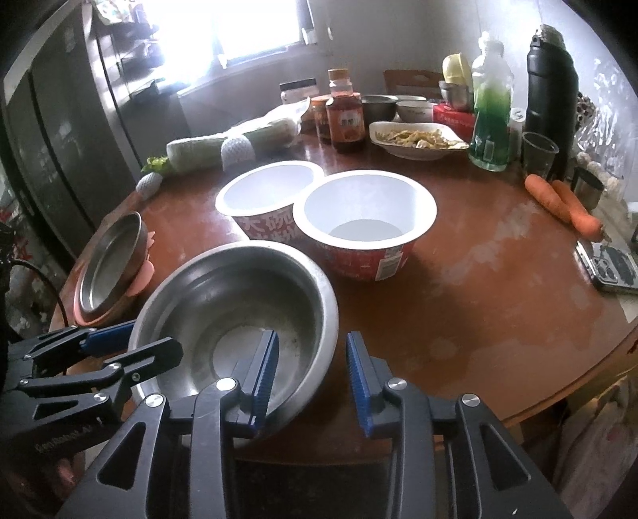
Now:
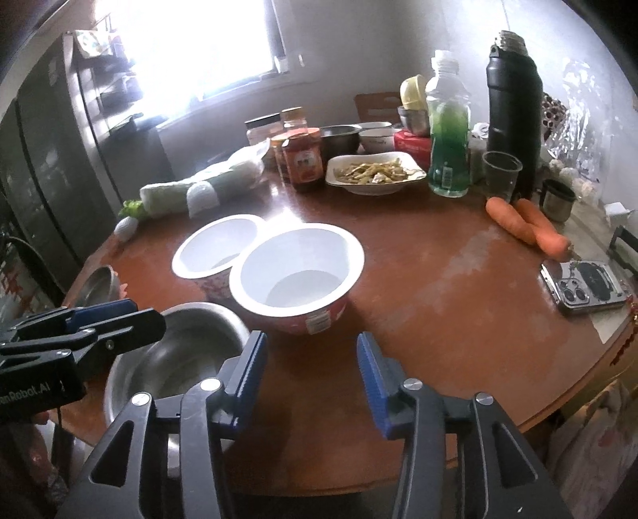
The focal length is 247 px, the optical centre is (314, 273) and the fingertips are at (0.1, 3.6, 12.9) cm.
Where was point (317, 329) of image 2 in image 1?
[383, 275]
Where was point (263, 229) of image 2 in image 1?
[320, 173]
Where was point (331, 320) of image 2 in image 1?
[398, 266]
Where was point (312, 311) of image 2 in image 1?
[391, 247]
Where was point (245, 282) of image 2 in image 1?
[310, 217]
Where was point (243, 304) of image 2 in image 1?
[311, 236]
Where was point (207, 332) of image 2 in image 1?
[259, 276]
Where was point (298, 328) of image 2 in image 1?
[367, 270]
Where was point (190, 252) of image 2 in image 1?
[235, 193]
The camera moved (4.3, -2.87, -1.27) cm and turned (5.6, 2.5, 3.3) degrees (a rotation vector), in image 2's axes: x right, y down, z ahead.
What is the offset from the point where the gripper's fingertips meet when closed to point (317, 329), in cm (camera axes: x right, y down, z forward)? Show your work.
Match in image 1: (383, 275)
Lens distortion: small
With the camera's turn undone = (383, 275) rotated by (-5.6, -2.5, -3.3) degrees = (373, 295)
Parallax in x = 373 - 317 = 56 px
Pixels from centre = 373 - 314 = 59 px
Depth = (focal length * move right - pixels from centre * move ahead) / parallax = (247 * 4.3 - 59 * (-1.27)) / 56 = (1062.1 - (-74.93)) / 56 = 1137.03 / 56 = 20.3 cm
Right of the camera = (x - centre x) * depth / focal length = (317 - 314) * 20.3 / 247 = 0.2 cm
Down from the camera = (y - centre y) * depth / focal length = (329 - 273) * 20.3 / 247 = 4.6 cm
Offset = (right, down, depth) - fingertips = (0.2, 4.6, 20.3) - (0.1, 3.6, 12.9) = (0.1, 1.0, 7.4) cm
Would the fingertips close on that exact spot? no
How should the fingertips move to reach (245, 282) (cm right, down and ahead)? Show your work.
Match in image 1: (310, 217)
Lens distortion: small
With the camera's turn undone = (310, 217) rotated by (-5.6, -2.5, -3.3) degrees = (297, 242)
Parallax in x = 297 - 245 = 52 px
Pixels from centre = 297 - 314 = -17 px
Depth = (focal length * move right - pixels from centre * move ahead) / parallax = (247 * 4.3 - (-17) * (-1.27)) / 52 = (1062.1 - 21.59) / 52 = 1040.51 / 52 = 20.0 cm
Right of the camera: about -5.8 cm
Down from the camera: about 0.7 cm
Offset = (right, down, depth) - fingertips = (-5.8, 0.7, 20.0) - (0.1, 3.6, 12.9) = (-5.9, -2.9, 7.1) cm
Would the fingertips close on that exact spot? no
